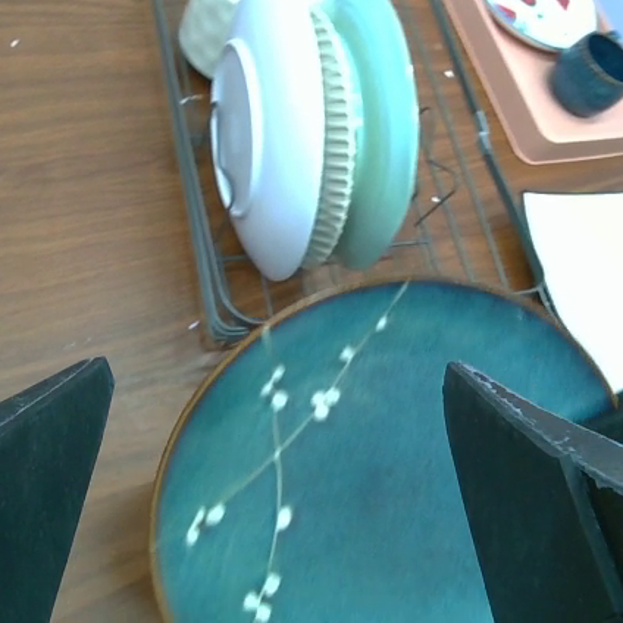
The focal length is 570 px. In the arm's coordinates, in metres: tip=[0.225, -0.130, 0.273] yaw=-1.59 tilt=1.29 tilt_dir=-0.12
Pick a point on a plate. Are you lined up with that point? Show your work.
Plate: pixel (307, 504)
Where the gripper would land if it went straight down: (201, 428)
Offset right in the picture ≈ 0.055 m
Offset up in the picture ≈ -0.027 m
Picture right, in the arm's axes = (cos(yaw), sin(yaw)) = (cos(-1.59), sin(-1.59)) = (-0.019, -1.000)
Picture up, in the arm's axes = (-sin(yaw), cos(yaw)) = (1.000, -0.019)
Move = offset right · picture right + offset up · picture up = 0.055 · (-0.019, -1.000) + (-0.027) · (1.000, -0.019) = (-0.028, -0.054) m
Target = tip + move = (0.225, -0.130) + (-0.028, -0.054) = (0.197, -0.184) m
Length of the move = √((-0.028)² + (-0.054)²) = 0.061 m
Lined up (within 0.02 m)? 0.061 ≥ 0.02, so no
